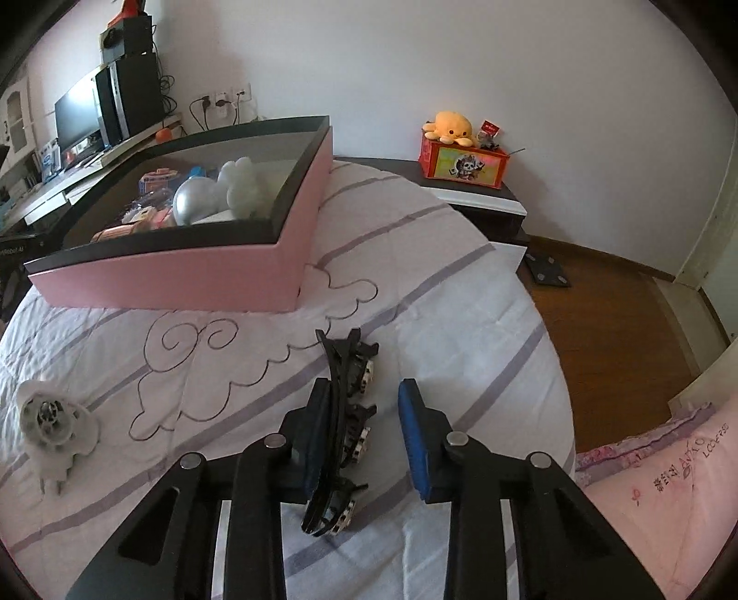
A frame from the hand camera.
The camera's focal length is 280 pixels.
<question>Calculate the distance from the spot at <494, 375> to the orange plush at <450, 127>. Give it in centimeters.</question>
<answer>That's roughly 100.3 cm.</answer>
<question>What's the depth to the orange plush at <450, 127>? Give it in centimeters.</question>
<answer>I'd estimate 80.8 cm.</answer>
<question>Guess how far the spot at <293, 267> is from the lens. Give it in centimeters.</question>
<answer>14.3 cm or so.</answer>
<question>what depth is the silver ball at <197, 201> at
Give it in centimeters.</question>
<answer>I'd estimate 16.7 cm.</answer>
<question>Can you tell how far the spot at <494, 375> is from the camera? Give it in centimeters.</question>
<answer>Approximately 12.6 cm.</answer>
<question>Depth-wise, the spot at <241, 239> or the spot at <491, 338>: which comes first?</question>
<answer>The spot at <241, 239> sits closer.</answer>
